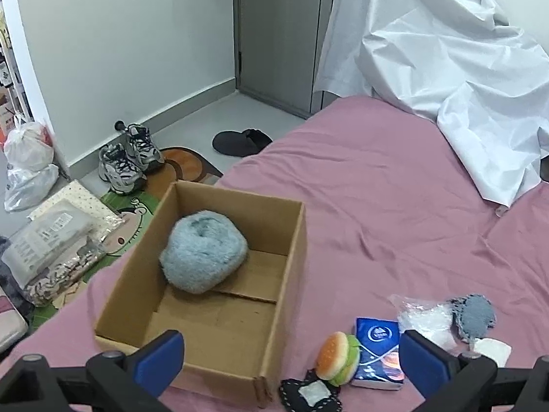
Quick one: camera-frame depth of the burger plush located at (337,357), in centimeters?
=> 32
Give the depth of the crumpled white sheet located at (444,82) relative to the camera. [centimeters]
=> 69
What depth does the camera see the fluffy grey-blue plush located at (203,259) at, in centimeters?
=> 36
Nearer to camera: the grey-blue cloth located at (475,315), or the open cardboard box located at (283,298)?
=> open cardboard box
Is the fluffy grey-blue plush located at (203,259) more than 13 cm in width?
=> No
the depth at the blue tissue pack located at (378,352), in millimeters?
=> 347
